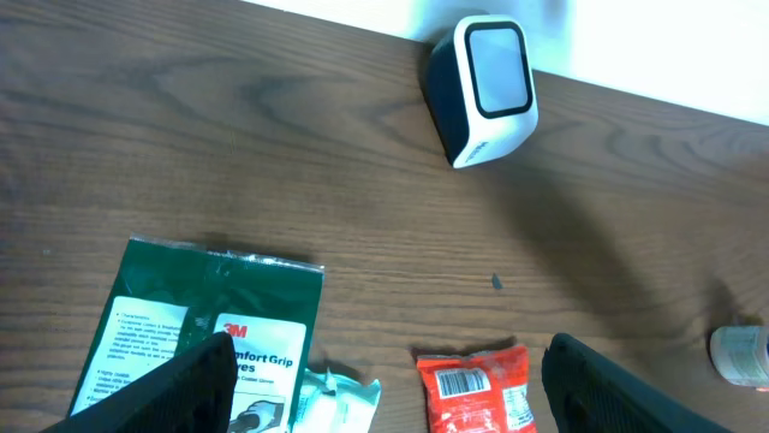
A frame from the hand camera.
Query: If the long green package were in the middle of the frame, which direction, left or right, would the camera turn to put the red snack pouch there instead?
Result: Right.
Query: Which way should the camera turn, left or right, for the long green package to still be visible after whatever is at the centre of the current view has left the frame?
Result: Left.
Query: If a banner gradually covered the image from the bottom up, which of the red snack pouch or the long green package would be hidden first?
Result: The red snack pouch.
